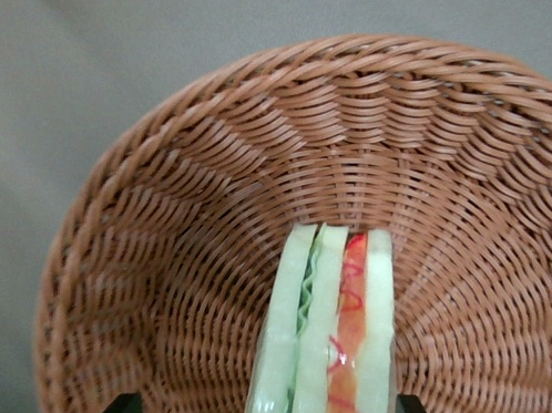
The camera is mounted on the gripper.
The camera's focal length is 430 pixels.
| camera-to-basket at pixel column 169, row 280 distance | 23.1 centimeters. |
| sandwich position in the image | column 317, row 380 |
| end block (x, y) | No end block visible. |
